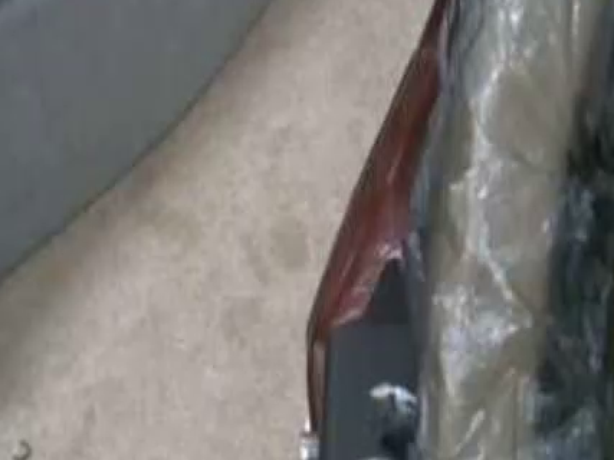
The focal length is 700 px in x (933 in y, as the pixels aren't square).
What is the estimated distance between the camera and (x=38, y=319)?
61.0cm

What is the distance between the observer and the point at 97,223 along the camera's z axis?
2.213 ft

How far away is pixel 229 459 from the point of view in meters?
0.500

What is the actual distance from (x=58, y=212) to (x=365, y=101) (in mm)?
313

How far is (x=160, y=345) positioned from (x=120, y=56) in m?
0.214

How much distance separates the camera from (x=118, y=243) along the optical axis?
2.146ft

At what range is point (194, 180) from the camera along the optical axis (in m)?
0.695

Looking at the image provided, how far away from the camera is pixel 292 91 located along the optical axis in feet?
2.508

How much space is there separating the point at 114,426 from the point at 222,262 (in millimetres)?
146

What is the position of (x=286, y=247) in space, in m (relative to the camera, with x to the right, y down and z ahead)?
(-0.017, 0.013, 0.623)

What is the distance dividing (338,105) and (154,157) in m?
0.192

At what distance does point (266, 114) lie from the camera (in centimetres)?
74.5

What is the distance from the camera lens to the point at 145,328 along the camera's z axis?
0.588 metres

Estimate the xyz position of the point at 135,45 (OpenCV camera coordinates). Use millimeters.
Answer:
(-159, -128, 673)

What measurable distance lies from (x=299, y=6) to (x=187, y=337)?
404 millimetres

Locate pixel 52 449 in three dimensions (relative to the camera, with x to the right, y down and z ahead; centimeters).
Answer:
(-19.1, 12.4, 52.7)

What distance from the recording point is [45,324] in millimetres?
606

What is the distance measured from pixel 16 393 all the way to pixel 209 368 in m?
0.157
